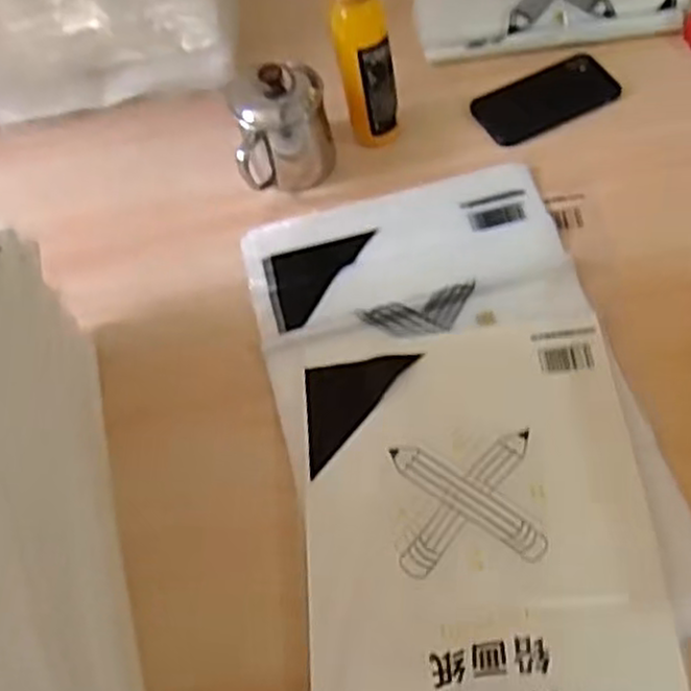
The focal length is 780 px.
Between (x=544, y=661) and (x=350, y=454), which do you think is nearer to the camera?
(x=544, y=661)

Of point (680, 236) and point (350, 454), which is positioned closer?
point (350, 454)

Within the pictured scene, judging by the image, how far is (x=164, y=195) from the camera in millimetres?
815

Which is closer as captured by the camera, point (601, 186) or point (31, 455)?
point (31, 455)

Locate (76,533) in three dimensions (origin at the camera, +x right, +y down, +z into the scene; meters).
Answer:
(-0.169, 0.122, 0.517)

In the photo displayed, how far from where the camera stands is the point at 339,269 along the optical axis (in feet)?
2.403

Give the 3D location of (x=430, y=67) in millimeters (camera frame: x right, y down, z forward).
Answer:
(94, -292, 838)

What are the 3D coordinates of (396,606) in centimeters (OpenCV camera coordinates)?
(3.8, 18.7, 54.6)

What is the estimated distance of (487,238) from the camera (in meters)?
0.720

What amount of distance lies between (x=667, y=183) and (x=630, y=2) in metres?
0.229

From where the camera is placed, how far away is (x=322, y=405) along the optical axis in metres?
0.651

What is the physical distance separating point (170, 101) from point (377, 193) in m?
0.281

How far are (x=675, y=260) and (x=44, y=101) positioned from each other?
0.666m

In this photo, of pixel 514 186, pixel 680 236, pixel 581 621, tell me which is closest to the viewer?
pixel 581 621

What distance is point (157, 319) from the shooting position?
74.7cm

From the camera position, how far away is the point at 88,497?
22.46 inches

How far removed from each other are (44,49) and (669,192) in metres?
0.628

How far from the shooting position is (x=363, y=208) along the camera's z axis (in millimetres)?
778

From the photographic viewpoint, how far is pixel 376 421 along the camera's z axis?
2.072 feet

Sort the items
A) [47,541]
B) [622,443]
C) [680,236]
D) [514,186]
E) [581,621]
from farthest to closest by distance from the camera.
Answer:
[514,186], [680,236], [622,443], [581,621], [47,541]

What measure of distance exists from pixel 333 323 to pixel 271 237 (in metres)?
0.124

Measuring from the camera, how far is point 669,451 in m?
0.606

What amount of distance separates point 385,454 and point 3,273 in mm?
303
